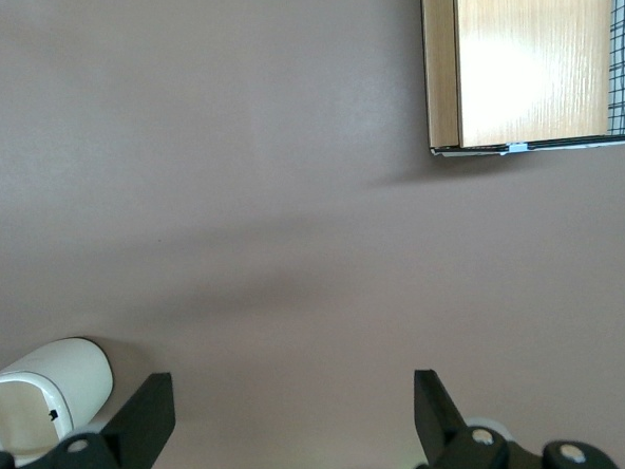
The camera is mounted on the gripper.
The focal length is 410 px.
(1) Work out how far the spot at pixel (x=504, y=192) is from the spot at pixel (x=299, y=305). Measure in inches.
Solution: Around 13.9 inches
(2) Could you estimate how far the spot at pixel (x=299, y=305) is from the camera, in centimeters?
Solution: Around 63.9 centimeters
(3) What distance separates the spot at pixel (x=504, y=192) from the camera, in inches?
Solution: Around 23.3 inches
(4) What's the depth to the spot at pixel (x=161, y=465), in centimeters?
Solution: Around 70.4 centimeters
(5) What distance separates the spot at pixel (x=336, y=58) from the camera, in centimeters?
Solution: Around 56.9 centimeters
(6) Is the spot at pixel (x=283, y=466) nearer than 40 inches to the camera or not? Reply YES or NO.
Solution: YES
